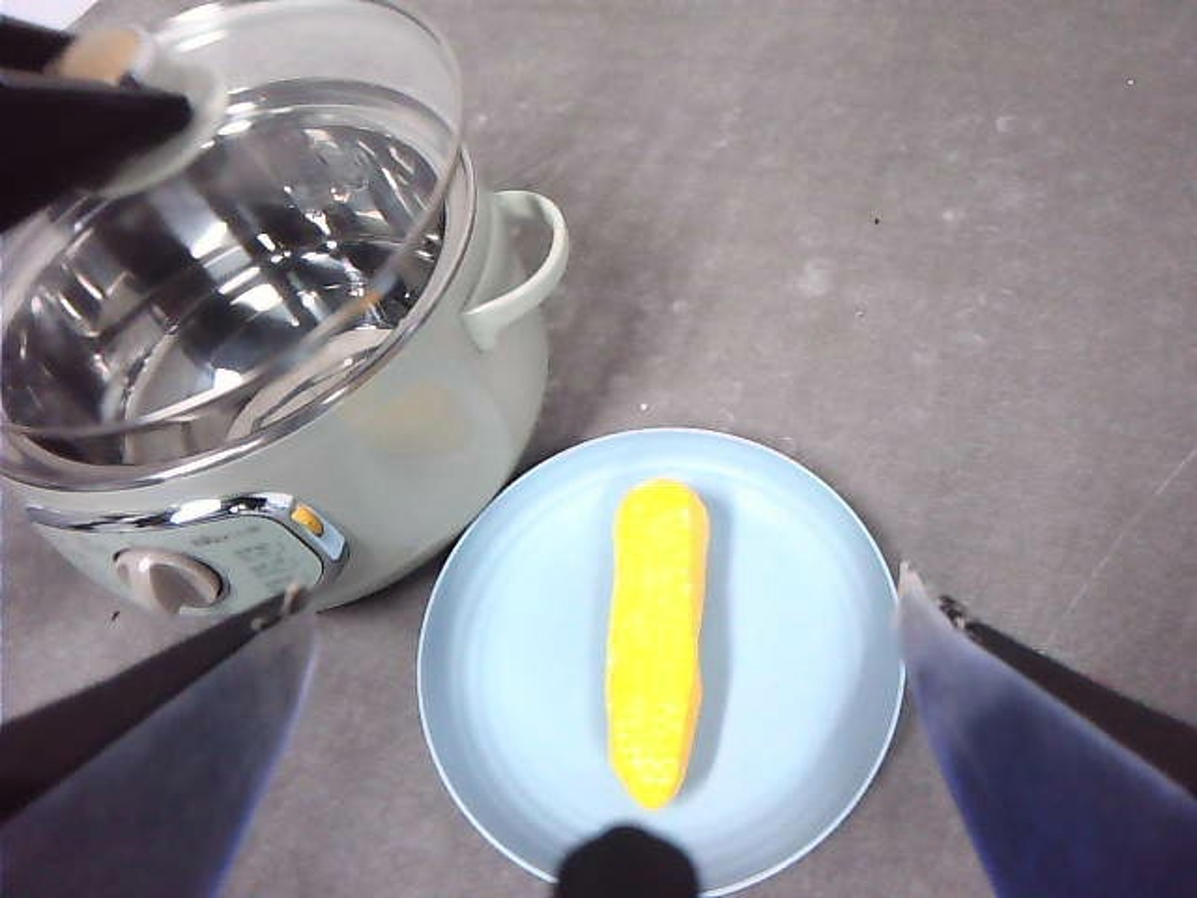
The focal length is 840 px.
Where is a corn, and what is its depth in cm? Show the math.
Location: (659, 638)
Endpoints: (647, 809), (663, 480)
Size in the image = sqrt((663 - 647)^2 + (809 - 480)^2) = 329 px
Actual size: about 13.2 cm
Depth = focal length * actual size / size in the image = 840 * 13.2 / 329 = 33.7 cm
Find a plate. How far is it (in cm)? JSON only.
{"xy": [805, 564], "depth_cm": 37.2}
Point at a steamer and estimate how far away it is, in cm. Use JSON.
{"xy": [451, 431], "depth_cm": 35.3}
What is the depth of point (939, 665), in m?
0.118
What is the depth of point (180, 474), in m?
0.298
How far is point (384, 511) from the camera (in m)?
0.348
